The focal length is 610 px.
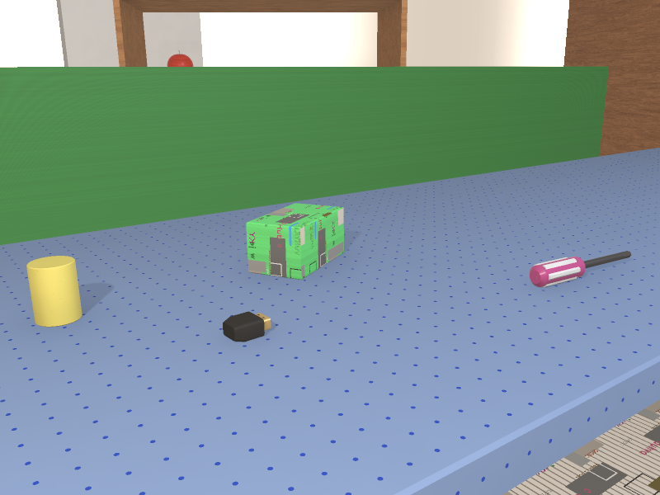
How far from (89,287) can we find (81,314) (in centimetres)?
6.3

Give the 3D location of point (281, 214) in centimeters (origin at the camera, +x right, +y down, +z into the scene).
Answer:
(-4.0, -2.7, 50.6)

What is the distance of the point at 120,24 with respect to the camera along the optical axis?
147.7 centimetres

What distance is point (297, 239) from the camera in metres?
0.466

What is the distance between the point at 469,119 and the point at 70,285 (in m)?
0.946

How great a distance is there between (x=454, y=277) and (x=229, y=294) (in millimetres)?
173

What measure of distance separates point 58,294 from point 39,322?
0.024 meters

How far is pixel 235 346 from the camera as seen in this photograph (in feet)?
1.175

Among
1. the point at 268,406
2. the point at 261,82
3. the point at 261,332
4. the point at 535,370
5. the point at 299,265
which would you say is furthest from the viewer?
the point at 261,82

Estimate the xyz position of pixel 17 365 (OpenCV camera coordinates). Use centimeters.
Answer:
(-17.3, 6.5, 33.9)

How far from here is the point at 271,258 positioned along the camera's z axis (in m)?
0.480

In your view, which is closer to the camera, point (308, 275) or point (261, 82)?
point (308, 275)

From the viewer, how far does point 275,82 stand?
36.21 inches

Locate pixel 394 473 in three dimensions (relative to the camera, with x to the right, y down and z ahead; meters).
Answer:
(0.026, 0.090, 0.243)

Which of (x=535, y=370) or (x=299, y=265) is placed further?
(x=299, y=265)

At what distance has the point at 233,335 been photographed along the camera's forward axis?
0.361 metres

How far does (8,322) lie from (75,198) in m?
0.422

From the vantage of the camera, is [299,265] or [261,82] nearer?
[299,265]

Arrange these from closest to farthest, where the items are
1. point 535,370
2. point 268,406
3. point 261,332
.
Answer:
point 268,406, point 535,370, point 261,332

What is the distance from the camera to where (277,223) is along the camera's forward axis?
1.566 feet

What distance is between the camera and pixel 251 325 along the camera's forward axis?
36.3 cm

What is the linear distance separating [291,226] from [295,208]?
0.218ft

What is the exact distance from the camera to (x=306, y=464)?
9.81 inches
